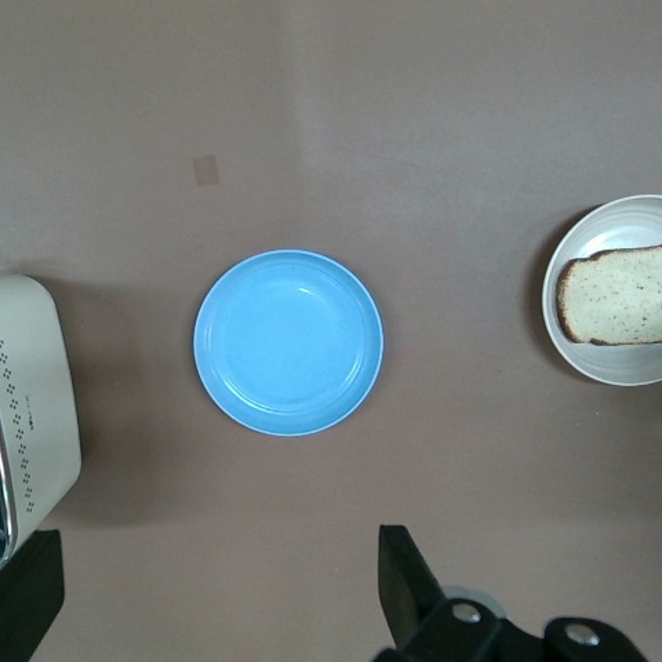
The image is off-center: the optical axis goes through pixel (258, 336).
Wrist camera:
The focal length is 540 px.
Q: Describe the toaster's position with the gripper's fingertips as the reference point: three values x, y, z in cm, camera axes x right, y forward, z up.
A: [-19.5, 29.4, 0.7]
